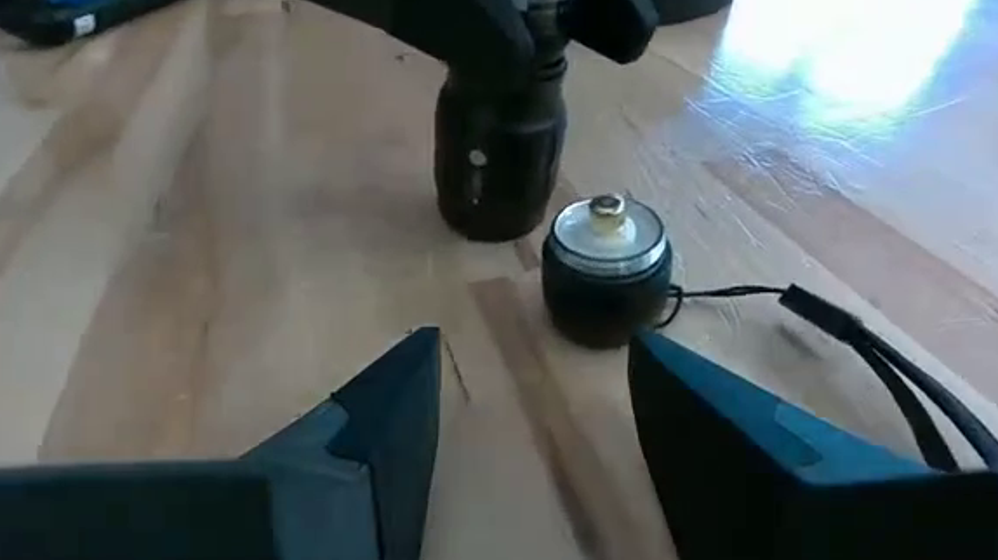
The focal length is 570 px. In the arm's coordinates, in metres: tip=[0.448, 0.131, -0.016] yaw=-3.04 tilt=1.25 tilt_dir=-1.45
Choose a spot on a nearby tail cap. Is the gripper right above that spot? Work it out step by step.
Nearby tail cap: pixel (607, 270)
Where the gripper would land: (548, 389)
Error right in the image ≈ 0.013 m
Error up in the image ≈ 0.015 m
Image right, in the arm's axes = (cos(yaw), sin(yaw)) = (cos(-3.04), sin(-3.04)) = (-0.995, -0.101)
Image up, in the arm's axes = (-sin(yaw), cos(yaw)) = (0.101, -0.995)
Move = error right * image right + error up * image up = 0.013 * (-0.995, -0.101) + 0.015 * (0.101, -0.995) = (-0.011, -0.016) m
Target = tip + move = (0.448, 0.131) + (-0.011, -0.016) = (0.437, 0.115) m
Distance to move = sqrt((-0.011)^2 + (-0.016)^2) = 0.019 m
Lined up (within 0.02 m)? 0.019 < 0.02, so yes
